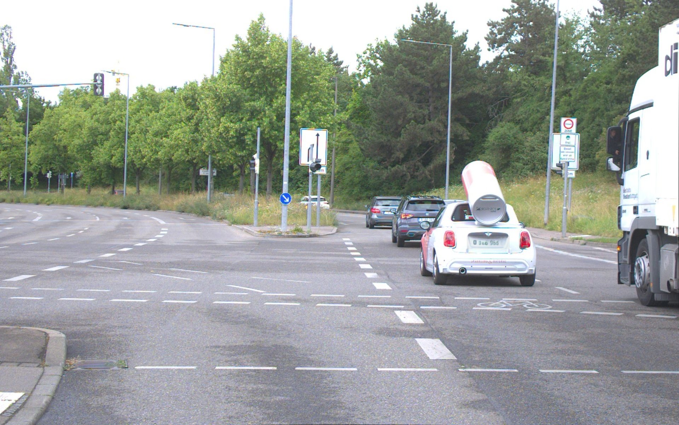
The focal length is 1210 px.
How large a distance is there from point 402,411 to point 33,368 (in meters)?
3.42

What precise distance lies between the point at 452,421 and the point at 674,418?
1586 millimetres

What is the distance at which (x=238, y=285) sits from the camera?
19.6 m

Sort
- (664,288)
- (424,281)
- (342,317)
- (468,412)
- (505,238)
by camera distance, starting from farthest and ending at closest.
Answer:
1. (424,281)
2. (505,238)
3. (664,288)
4. (342,317)
5. (468,412)

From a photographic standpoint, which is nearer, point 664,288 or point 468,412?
point 468,412

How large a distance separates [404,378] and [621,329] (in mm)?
4725

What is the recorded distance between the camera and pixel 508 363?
1078cm

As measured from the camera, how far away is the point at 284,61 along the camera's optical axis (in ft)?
203

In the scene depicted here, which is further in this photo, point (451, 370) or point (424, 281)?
point (424, 281)

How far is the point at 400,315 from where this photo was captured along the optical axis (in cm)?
1500

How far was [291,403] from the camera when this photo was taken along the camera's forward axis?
8730mm

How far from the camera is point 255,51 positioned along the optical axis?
206 feet

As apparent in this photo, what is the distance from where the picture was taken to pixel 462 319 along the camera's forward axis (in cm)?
1460

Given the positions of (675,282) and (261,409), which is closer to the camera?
(261,409)

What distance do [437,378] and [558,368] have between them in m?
1.30

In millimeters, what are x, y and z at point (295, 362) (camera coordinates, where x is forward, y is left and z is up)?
(10654, 366, -1345)

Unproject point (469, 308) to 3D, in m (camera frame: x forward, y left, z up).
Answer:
(16.19, -1.77, -1.33)

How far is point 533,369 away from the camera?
1050cm

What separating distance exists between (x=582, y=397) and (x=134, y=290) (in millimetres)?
10415

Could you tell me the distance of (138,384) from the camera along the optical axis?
9.55 metres

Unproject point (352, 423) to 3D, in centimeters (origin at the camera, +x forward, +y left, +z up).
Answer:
(796, -10, -140)

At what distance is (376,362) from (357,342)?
1429 mm

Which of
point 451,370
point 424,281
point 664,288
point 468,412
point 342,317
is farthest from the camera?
point 424,281
